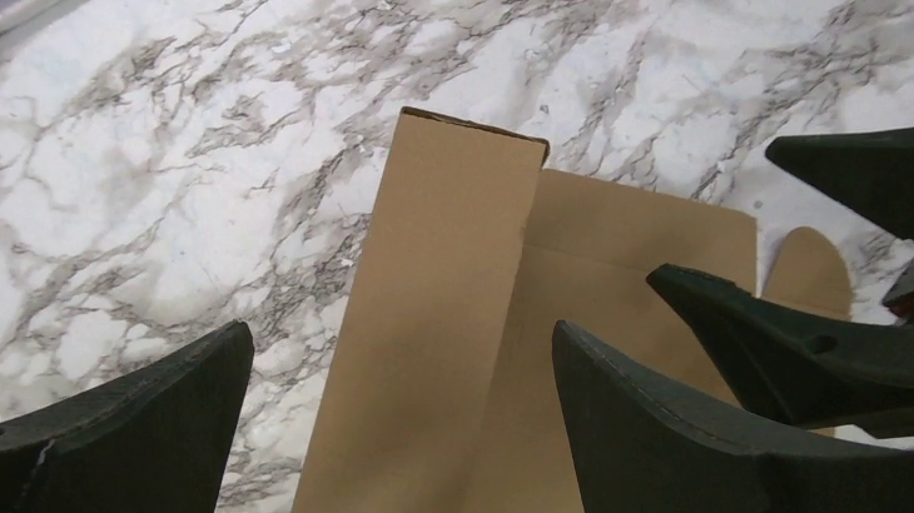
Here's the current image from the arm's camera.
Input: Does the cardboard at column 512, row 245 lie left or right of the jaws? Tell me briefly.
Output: Going by the photo, right.
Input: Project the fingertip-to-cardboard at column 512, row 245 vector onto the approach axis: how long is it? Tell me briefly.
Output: Around 5.6 centimeters forward.
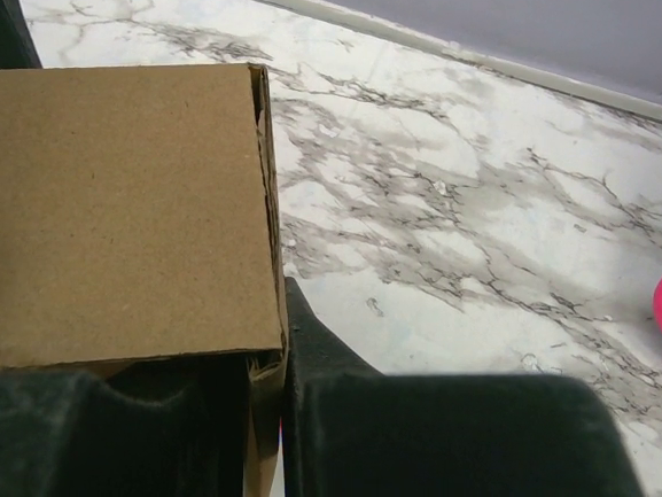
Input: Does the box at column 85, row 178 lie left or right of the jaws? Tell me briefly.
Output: Going by the photo, left.
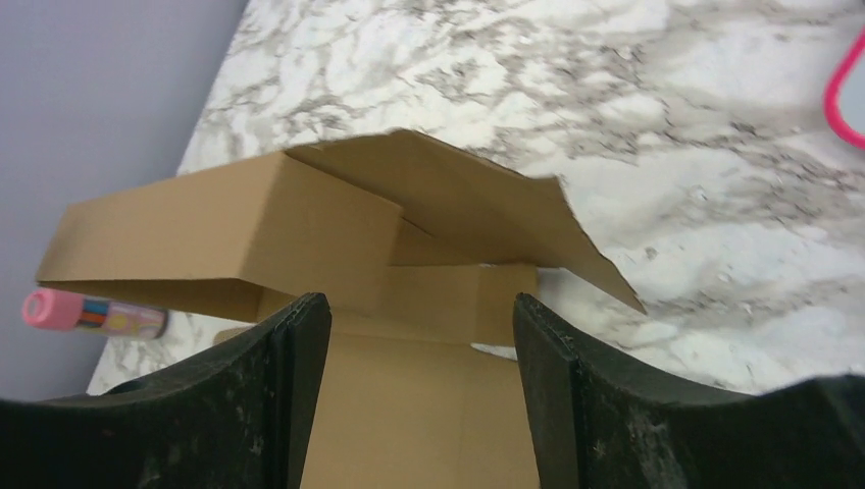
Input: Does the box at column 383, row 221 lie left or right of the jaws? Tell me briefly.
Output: Going by the photo, left.
